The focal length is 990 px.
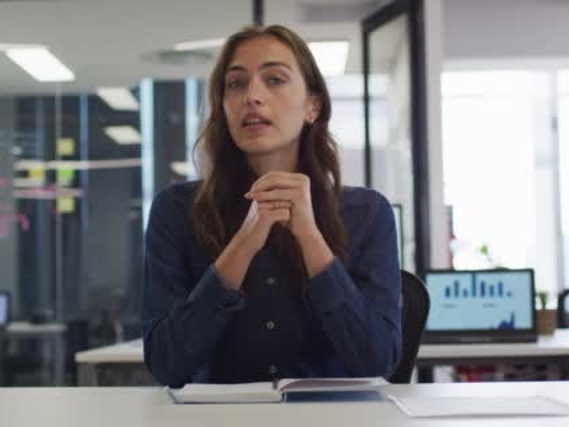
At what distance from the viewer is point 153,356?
1.93 m

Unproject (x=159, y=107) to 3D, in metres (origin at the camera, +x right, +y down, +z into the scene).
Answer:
(-1.05, -0.89, 8.32)

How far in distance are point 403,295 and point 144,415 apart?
3.34ft

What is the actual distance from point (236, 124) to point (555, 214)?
27.4ft

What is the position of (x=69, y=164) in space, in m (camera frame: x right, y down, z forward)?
(-1.73, -0.39, 8.02)

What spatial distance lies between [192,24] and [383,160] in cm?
200

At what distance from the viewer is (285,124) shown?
199cm

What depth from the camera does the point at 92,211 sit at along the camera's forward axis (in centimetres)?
809

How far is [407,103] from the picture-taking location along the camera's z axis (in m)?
6.19

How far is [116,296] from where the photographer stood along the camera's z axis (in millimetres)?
8259

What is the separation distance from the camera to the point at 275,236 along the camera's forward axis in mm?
2053

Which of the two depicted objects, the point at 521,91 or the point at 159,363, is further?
the point at 521,91

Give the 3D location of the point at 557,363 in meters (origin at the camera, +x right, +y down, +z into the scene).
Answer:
(0.99, 0.54, 3.59)

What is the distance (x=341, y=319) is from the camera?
1.86 meters

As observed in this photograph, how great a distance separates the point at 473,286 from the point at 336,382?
2292mm

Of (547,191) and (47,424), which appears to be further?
(547,191)

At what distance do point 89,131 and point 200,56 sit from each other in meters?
1.09

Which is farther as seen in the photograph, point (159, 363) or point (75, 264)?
point (75, 264)

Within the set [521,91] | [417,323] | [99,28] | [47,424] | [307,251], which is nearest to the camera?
[47,424]

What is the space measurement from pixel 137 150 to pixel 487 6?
3.11 metres

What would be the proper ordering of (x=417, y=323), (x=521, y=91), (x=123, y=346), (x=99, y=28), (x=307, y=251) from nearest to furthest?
(x=307, y=251)
(x=417, y=323)
(x=123, y=346)
(x=99, y=28)
(x=521, y=91)

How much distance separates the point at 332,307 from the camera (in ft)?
6.08

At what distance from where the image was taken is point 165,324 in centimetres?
190
